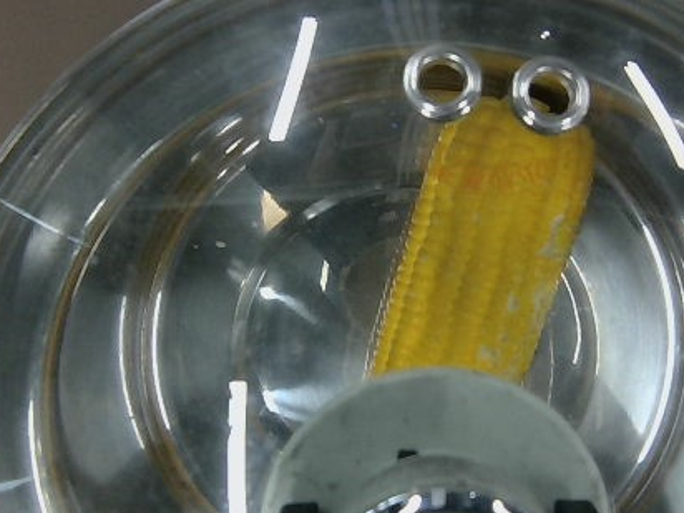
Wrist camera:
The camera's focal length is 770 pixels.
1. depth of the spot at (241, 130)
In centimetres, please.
21.7cm
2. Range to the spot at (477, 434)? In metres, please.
0.149m
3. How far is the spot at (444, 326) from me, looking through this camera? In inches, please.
9.0in
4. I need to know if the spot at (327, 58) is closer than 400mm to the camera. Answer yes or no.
yes
